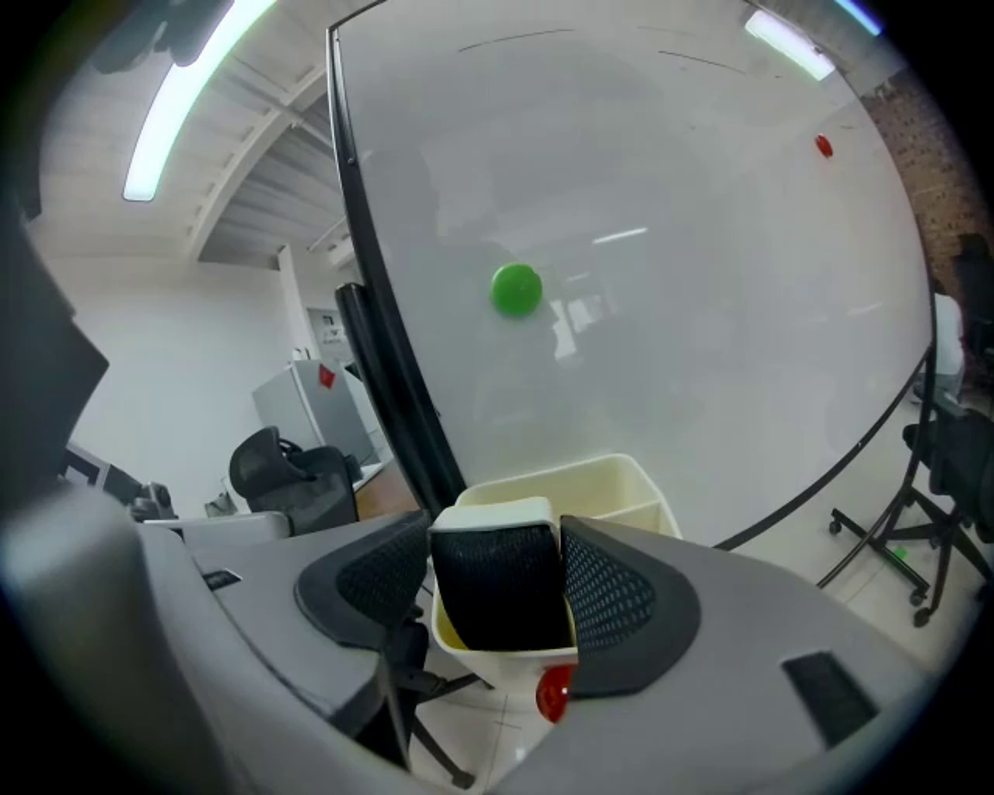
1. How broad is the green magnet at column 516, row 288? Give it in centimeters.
Probably around 3.1 centimeters.
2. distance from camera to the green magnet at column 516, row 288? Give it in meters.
It's about 0.139 meters away.
